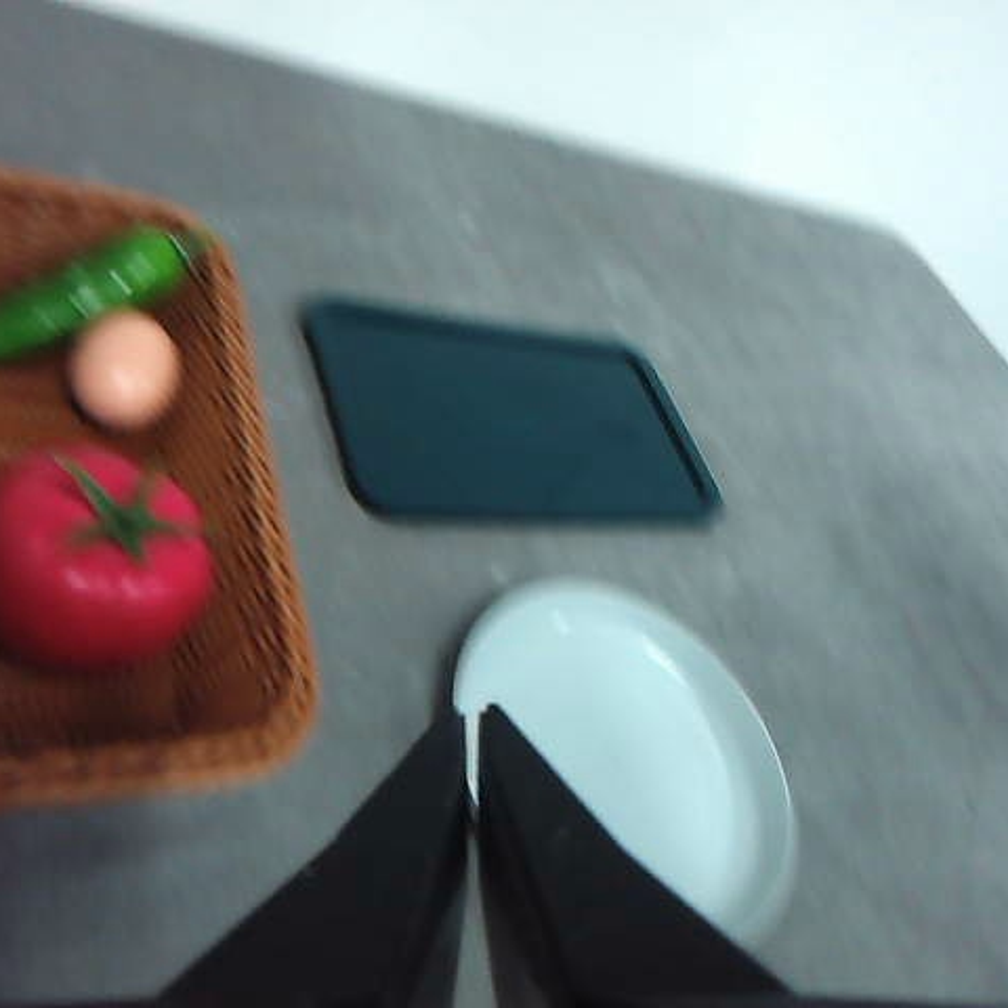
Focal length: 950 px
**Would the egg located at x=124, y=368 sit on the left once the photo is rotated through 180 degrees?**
no

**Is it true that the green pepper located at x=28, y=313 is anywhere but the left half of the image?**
no

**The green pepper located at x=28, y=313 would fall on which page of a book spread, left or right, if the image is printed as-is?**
left

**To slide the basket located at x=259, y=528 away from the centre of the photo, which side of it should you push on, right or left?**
right

